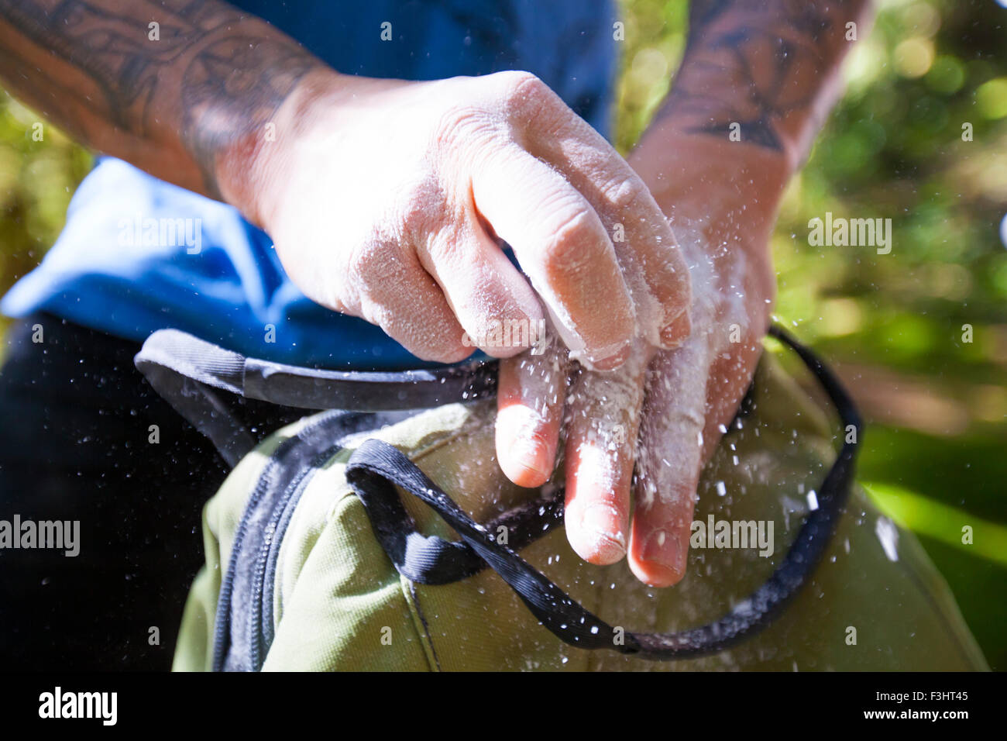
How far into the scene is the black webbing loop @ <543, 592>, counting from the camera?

319 mm

